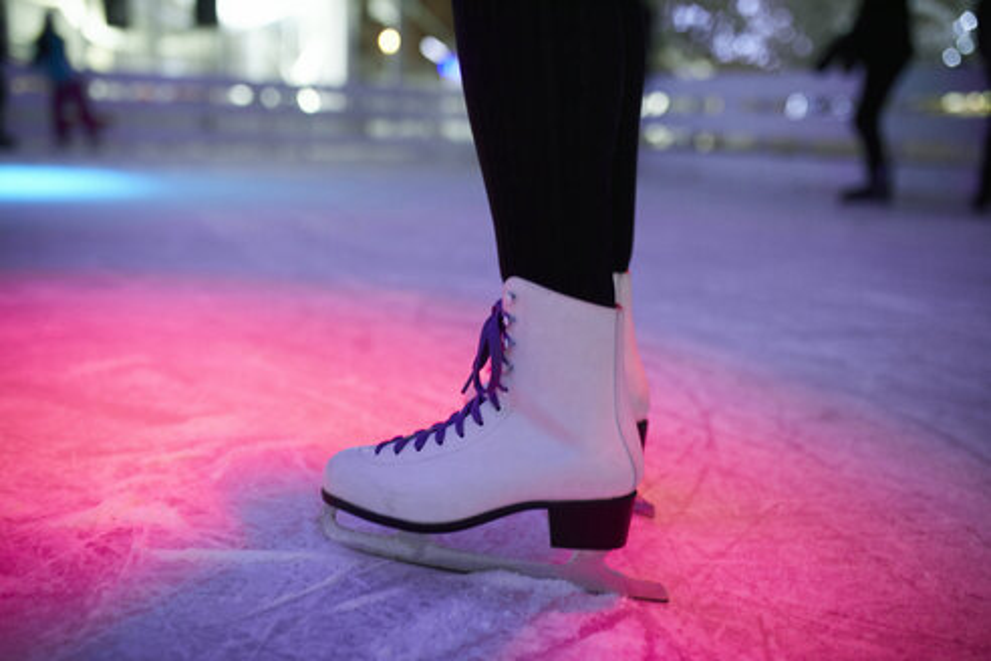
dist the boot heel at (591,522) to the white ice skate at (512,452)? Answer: 8.5 centimeters
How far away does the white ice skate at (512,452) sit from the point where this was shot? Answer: 93.9 centimeters
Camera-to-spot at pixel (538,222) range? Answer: 90.4 centimeters
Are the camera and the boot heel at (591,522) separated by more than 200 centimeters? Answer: nope
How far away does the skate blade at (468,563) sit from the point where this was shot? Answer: 96.0 centimeters
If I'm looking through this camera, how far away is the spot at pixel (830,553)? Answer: 102.5 centimeters
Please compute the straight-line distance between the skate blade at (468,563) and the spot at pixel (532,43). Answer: 42.4 centimeters
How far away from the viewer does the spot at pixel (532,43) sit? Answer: 88.0 centimeters
